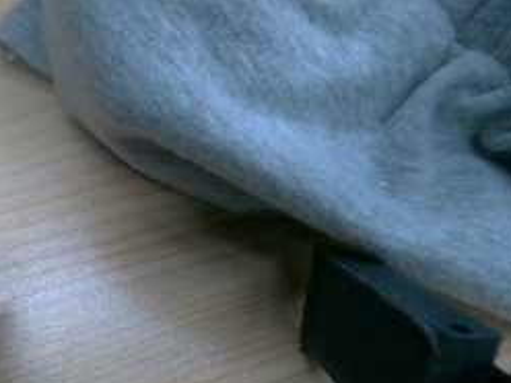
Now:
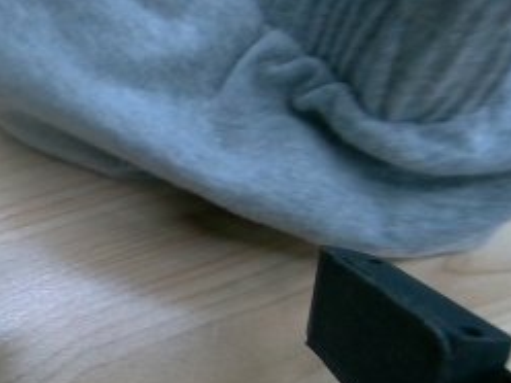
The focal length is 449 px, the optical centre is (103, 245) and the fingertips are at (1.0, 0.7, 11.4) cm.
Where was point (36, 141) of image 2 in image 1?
[150, 169]
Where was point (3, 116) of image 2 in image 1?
[119, 141]
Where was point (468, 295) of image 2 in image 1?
out of view
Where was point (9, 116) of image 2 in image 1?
[127, 142]
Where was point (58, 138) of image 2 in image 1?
[179, 168]
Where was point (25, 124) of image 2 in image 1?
[144, 151]
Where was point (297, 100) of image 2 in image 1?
[492, 138]
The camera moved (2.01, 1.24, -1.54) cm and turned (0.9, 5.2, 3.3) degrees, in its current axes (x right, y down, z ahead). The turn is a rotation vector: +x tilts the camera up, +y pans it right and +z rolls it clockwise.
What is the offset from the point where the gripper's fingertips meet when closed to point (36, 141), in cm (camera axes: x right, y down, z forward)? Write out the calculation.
In image 1: (150, 169)
Lens distortion: small
Corrected for the turn = (150, 169) rotated by (-0.9, -5.2, -3.3) degrees = (105, 175)
Shift in x = 105 − 36 = 69 px
Pixels from centre = 105 − 103 = 2 px
Depth = (focal length × move right − pixels from centre × move ahead) ÷ shift = (449 × 2.01 − 2 × (-1.54)) ÷ 69 = (902.49 − (-3.08)) ÷ 69 = 905.57 ÷ 69 = 13.1 cm
Right of the camera = (x − centre x) × depth ÷ focal length = (36 − 103) × 13.1 ÷ 449 = -2.0 cm
Down from the camera = (y − centre y) × depth ÷ focal length = (141 − 245) × 13.1 ÷ 449 = -3.0 cm
From the fingertips = (right, down, depth) − fingertips = (-2.0, -3.0, 13.1) − (1.0, 0.7, 11.4) = (-3.0, -3.7, 1.7) cm
Would the fingertips close on that exact spot? no
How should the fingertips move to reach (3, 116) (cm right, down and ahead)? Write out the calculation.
In image 1: (119, 141)
Lens distortion: small
Corrected for the turn = (119, 141) rotated by (-0.9, -5.2, -3.3) degrees = (72, 149)
Shift in x = 72 − 3 = 69 px
Pixels from centre = 72 − 103 = -31 px
Depth = (focal length × move right − pixels from centre × move ahead) ÷ shift = (449 × 2.01 − (-31) × (-1.54)) ÷ 69 = (902.49 − 47.74) ÷ 69 = 854.75 ÷ 69 = 12.4 cm
Right of the camera = (x − centre x) × depth ÷ focal length = (3 − 103) × 12.4 ÷ 449 = -2.8 cm
Down from the camera = (y − centre y) × depth ÷ focal length = (116 − 245) × 12.4 ÷ 449 = -3.6 cm
From the fingertips = (right, down, depth) − fingertips = (-2.8, -3.6, 12.4) − (1.0, 0.7, 11.4) = (-3.8, -4.3, 1.0) cm
Would the fingertips close on that exact spot? no
